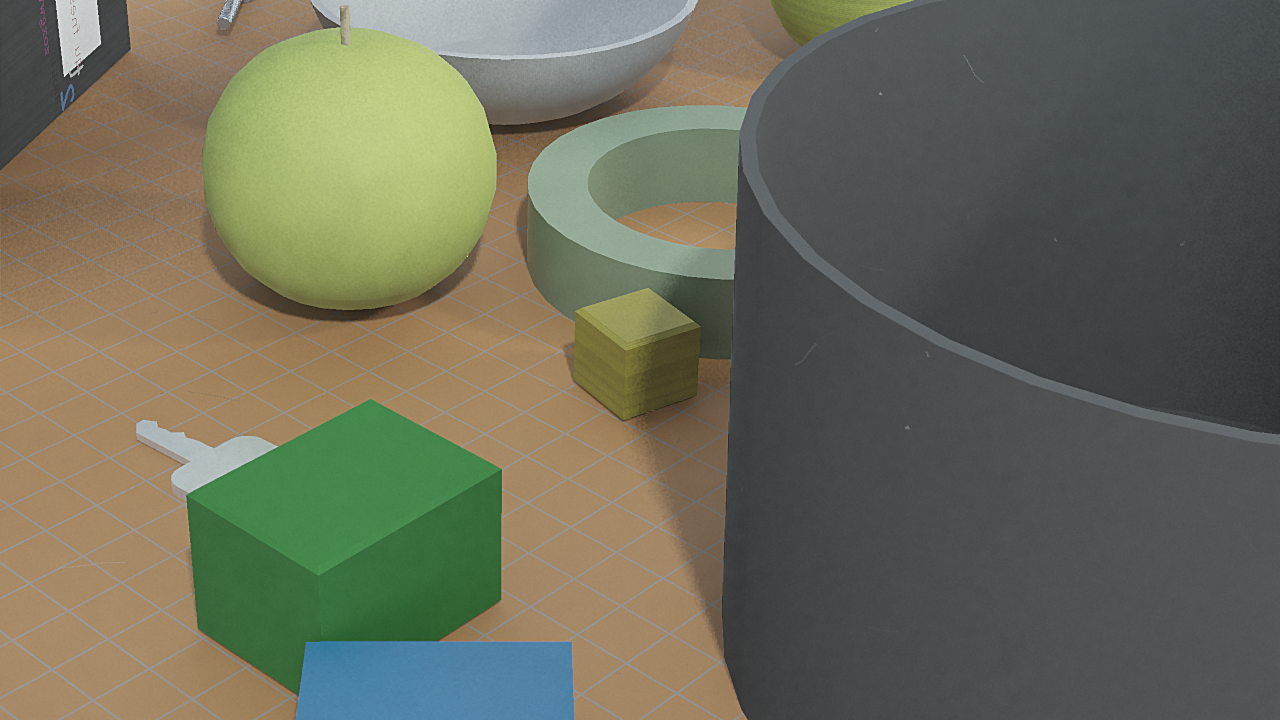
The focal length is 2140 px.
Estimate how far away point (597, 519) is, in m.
0.499
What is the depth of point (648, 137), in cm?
62.5
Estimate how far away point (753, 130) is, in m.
0.413
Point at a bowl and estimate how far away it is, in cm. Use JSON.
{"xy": [531, 32], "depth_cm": 73.7}
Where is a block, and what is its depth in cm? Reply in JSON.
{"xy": [636, 353], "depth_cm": 52.6}
